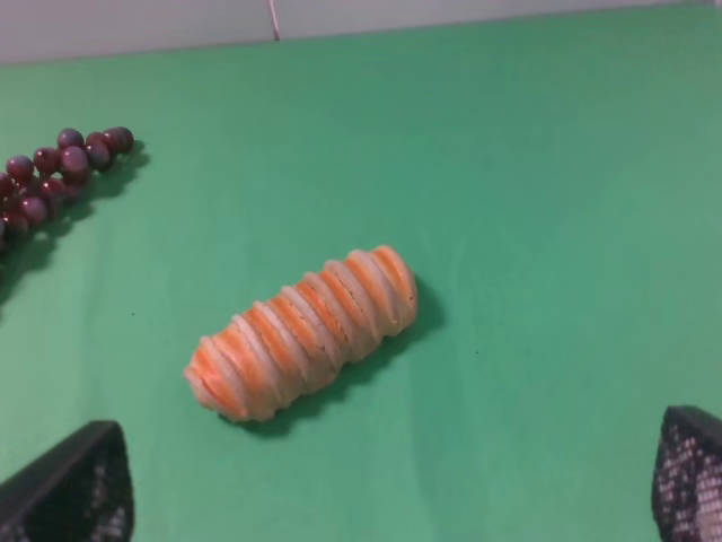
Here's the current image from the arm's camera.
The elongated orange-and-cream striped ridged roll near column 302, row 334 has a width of 6 cm.
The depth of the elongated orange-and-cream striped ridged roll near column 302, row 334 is 38 cm.
